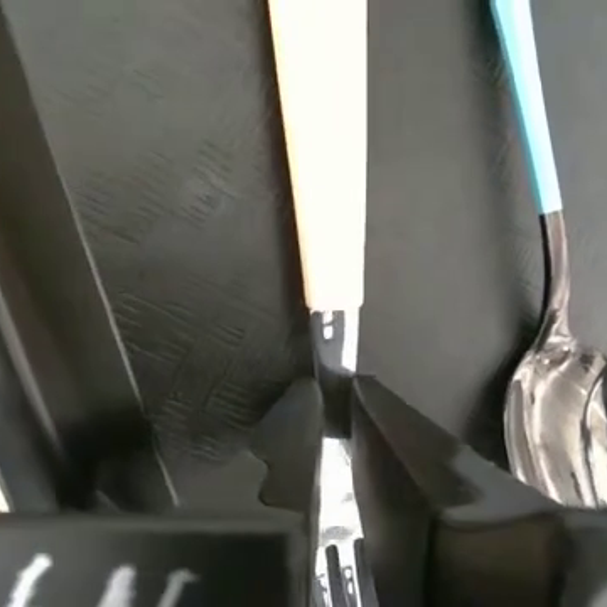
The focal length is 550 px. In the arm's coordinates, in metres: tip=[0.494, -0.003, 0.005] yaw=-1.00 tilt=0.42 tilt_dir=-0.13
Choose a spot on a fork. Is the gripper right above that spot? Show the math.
Fork: pixel (319, 169)
Where the gripper would land: (322, 397)
Gap right in the picture: about -0.004 m
Gap up in the picture: about 0.043 m
Picture right, in the arm's axes = (cos(yaw), sin(yaw)) = (cos(-1.00), sin(-1.00)) = (0.540, -0.841)
Picture up, in the arm's axes = (-sin(yaw), cos(yaw)) = (0.841, 0.540)
Move = gap right * picture right + gap up * picture up = -0.004 * (0.540, -0.841) + 0.043 * (0.841, 0.540) = (0.034, 0.027) m
Target = tip + move = (0.494, -0.003) + (0.034, 0.027) = (0.528, 0.024) m
Length of the move = sqrt(0.034^2 + 0.027^2) = 0.043 m
Lined up (within 0.02 m)? 0.043 >= 0.02, so no
